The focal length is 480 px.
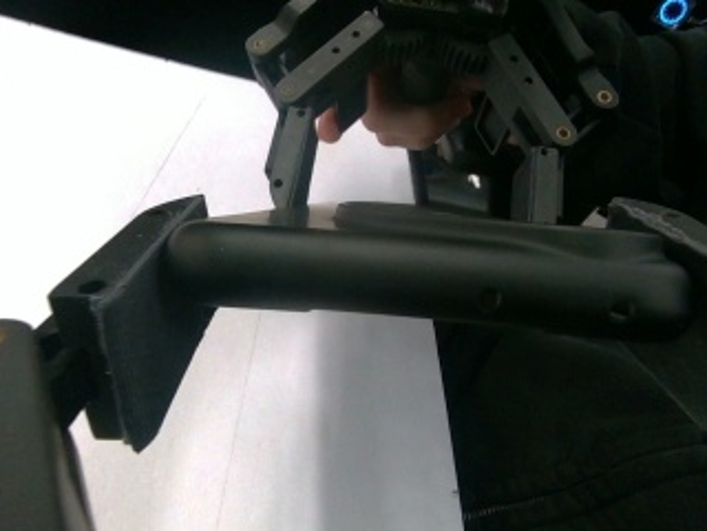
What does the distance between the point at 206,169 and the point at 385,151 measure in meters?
0.174

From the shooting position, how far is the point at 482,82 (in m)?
0.190

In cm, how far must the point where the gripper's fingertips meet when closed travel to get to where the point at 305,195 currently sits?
7.5

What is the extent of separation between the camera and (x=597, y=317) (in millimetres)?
75

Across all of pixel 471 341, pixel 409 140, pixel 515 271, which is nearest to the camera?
pixel 515 271

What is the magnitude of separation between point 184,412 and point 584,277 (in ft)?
0.666

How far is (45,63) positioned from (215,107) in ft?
0.478

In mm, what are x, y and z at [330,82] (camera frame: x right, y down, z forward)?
(-8, -67, 175)

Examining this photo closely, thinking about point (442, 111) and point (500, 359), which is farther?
point (500, 359)

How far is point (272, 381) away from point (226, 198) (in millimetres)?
158

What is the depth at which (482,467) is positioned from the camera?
24.7 cm

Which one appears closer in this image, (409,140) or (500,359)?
(409,140)

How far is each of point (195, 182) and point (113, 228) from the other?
7.4 centimetres

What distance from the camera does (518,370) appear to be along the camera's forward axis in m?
0.286

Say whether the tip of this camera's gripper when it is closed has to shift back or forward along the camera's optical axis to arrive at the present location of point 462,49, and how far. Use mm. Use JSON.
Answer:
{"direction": "forward", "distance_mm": 74}

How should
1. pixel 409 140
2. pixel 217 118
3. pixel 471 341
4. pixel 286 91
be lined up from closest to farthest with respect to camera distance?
pixel 286 91
pixel 409 140
pixel 471 341
pixel 217 118

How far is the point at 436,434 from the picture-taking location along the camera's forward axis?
0.826 feet

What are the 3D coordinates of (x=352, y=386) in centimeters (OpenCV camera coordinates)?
(0.0, 6.6, 26.2)

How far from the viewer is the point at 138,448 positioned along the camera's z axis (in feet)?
0.267

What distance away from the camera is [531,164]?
0.160 meters

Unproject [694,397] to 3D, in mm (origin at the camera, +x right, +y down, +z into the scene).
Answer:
(56, 22, 76)

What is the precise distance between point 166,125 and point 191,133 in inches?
0.88

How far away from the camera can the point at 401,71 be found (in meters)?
0.220

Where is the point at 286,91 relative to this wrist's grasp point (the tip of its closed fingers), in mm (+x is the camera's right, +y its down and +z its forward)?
(-33, -57, 63)

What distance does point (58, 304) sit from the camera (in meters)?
0.071

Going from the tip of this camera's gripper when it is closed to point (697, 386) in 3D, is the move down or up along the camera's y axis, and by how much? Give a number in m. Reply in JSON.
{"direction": "down", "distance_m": 0.024}

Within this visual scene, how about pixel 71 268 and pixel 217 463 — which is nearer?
pixel 217 463
